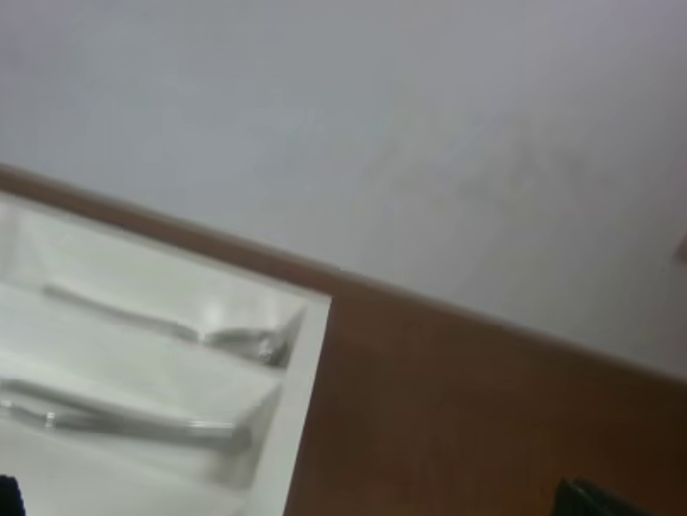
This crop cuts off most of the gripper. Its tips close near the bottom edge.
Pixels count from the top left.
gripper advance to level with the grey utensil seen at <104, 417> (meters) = 0.20
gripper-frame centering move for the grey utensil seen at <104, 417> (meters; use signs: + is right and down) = (-0.11, 0.13)
